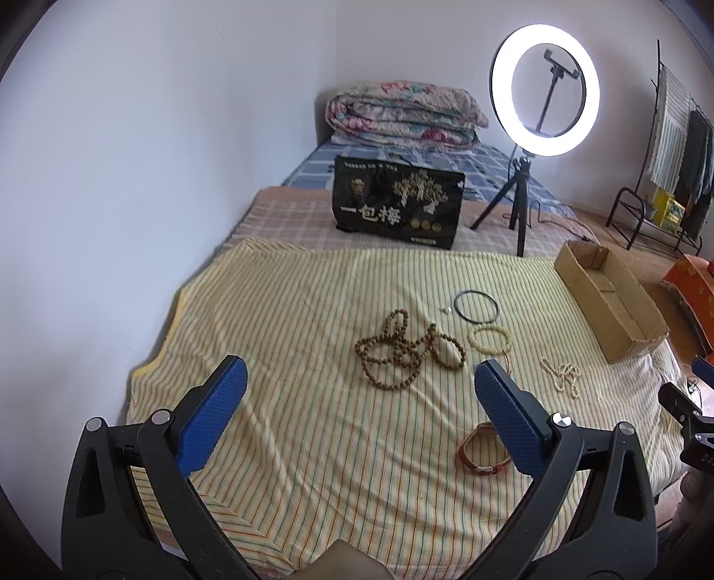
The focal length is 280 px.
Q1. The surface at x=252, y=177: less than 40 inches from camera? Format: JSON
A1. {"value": true}

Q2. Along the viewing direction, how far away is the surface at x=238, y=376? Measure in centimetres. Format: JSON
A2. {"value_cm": 9.8}

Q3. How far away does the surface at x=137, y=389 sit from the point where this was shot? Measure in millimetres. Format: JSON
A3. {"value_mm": 243}

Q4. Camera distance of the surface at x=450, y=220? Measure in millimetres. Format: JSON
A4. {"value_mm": 459}

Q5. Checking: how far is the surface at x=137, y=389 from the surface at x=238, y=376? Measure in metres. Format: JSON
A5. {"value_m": 0.289}

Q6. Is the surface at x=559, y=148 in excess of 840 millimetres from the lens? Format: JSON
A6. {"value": false}

